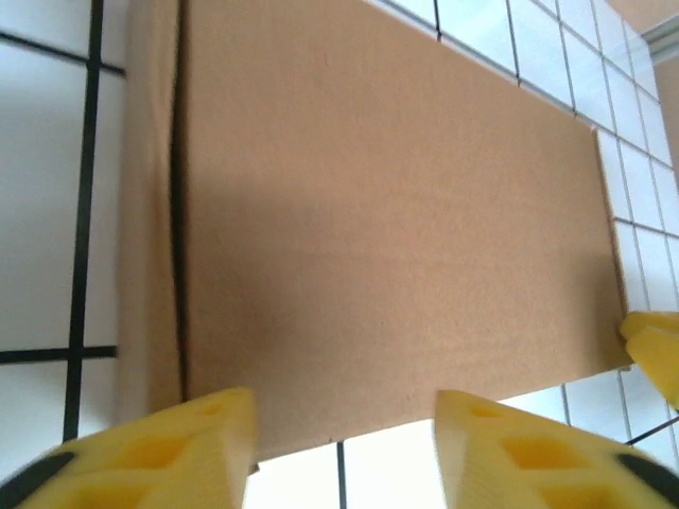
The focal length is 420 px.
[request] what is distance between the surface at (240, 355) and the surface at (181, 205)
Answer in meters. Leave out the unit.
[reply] 0.041
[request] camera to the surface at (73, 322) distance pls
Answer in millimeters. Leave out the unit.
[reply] 130
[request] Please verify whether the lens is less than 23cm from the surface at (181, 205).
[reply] Yep
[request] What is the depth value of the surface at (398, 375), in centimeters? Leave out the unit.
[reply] 13.5
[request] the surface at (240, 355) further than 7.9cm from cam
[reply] Yep
